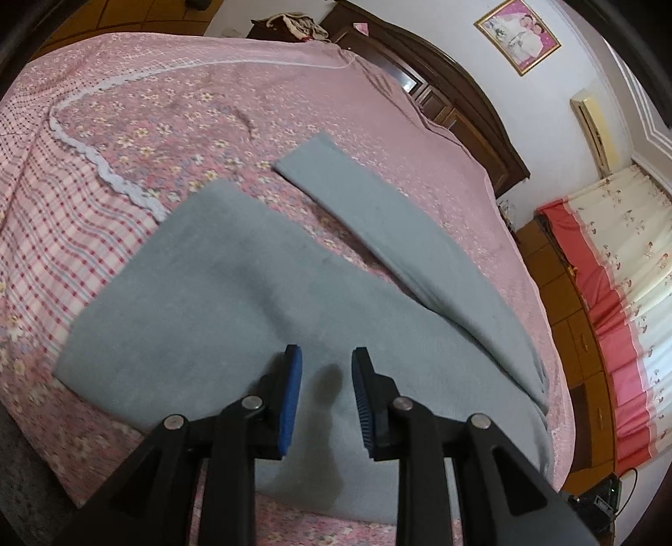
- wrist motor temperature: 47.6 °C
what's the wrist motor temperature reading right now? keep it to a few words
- 47.6 °C
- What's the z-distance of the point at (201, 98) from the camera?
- 21.0 cm
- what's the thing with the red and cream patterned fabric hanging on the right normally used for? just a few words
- covering a window
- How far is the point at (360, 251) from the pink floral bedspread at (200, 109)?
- 21.6 cm
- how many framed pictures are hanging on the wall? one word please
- one
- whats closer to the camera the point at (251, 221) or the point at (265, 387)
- The point at (265, 387)
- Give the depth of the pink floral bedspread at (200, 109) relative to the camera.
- 19.7 cm
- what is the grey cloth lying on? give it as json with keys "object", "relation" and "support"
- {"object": "grey cloth", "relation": "on", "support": "bed"}
